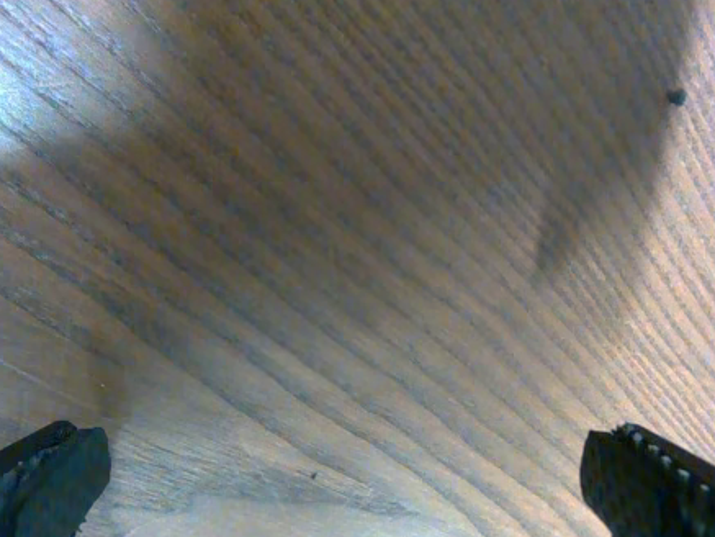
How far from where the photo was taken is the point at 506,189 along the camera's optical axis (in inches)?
4.57

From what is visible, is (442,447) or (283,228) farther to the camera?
(442,447)

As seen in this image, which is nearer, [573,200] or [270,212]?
[270,212]

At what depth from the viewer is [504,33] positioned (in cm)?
10.3

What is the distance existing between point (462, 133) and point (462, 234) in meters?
0.022

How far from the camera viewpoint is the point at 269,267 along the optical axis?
0.340ft

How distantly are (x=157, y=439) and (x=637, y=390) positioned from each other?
13.4 cm

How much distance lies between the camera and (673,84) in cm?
12.1

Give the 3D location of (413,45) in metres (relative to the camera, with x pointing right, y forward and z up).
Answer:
(0.010, 0.098, 0.041)

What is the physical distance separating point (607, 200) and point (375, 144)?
6.2 centimetres

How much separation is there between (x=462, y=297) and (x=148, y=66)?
0.261ft

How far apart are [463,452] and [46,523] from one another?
0.323ft

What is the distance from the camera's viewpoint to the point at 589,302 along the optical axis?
0.138m

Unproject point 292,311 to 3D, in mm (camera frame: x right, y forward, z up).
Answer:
(-13, 109, -9)

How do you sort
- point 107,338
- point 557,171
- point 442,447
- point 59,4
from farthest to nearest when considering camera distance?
1. point 442,447
2. point 557,171
3. point 107,338
4. point 59,4

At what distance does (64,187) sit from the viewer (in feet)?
0.283

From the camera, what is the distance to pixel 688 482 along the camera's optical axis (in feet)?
0.247

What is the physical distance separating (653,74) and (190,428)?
0.127 metres

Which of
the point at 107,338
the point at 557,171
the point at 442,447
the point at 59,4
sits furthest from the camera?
the point at 442,447

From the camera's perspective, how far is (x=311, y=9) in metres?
0.089

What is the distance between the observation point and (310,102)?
9.5cm

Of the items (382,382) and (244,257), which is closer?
(244,257)

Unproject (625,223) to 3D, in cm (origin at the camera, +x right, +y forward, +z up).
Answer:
(6.6, 13.2, 1.1)
